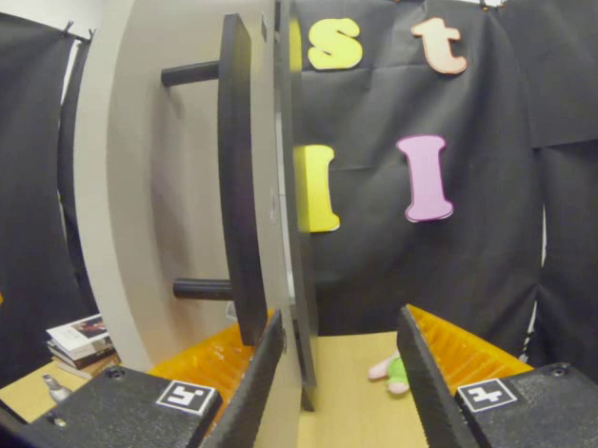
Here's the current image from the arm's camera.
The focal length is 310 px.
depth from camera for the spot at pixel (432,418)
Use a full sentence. In camera coordinates, the spot at pixel (432,418) has a depth of 71 millimeters.
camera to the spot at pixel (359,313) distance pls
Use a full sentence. The distance between the lens and the spot at pixel (359,313) is 924 millimeters.
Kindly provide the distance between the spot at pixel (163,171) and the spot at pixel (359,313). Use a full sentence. Between the spot at pixel (163,171) and the spot at pixel (359,313), the distance is 905 millimeters.
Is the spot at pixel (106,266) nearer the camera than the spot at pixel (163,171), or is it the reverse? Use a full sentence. Of the spot at pixel (106,266) and the spot at pixel (163,171), the one in front from the camera's view is the spot at pixel (106,266).
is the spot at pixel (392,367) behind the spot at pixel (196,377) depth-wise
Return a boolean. True
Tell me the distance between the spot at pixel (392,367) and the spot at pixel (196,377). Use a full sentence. The direct distance between the spot at pixel (392,367) and the spot at pixel (196,377) works out to 580 millimeters.
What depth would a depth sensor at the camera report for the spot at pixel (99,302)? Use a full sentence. From the viewpoint of this photo, the spot at pixel (99,302) is 95 millimeters away.
